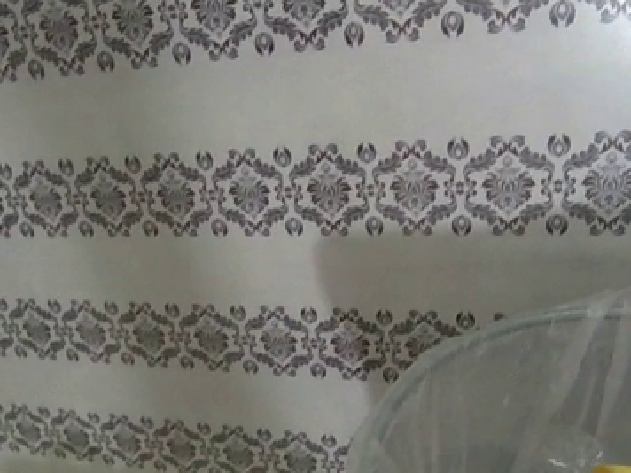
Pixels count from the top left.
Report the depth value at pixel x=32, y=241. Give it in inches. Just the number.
23.0
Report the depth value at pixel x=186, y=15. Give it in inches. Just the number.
18.0
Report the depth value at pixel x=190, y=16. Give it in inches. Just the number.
18.0
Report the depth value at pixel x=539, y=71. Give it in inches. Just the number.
16.7
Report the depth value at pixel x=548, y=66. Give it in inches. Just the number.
16.6
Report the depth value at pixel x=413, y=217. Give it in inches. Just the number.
19.3
